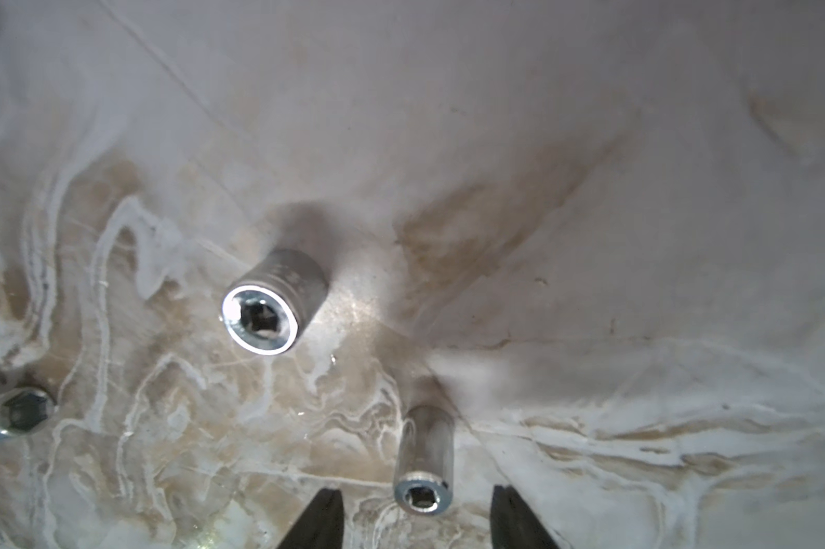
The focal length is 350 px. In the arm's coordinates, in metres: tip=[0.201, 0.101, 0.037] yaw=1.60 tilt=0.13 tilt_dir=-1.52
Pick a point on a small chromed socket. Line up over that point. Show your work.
Small chromed socket: at (423, 461)
Spot straight below the gripper: (423, 490)
Error right in the picture ~ 0.000 m
Error up in the picture ~ 0.006 m
Picture right, in the arm's axes = (cos(yaw), sin(yaw)) = (cos(1.60), sin(1.60)) = (-0.029, 1.000)
Picture up, in the arm's axes = (-sin(yaw), cos(yaw)) = (-1.000, -0.029)
Move = error right * picture right + error up * picture up = 0.000 * (-0.029, 1.000) + 0.006 * (-1.000, -0.029) = (-0.006, 0.000) m
Target = tip + move = (0.201, 0.101) + (-0.006, 0.000) = (0.195, 0.101) m
Length of the move = sqrt((-0.006)**2 + 0.000**2) = 0.006 m
Lined up to begin with (within 0.02 m)? 0.006 < 0.02, so yes
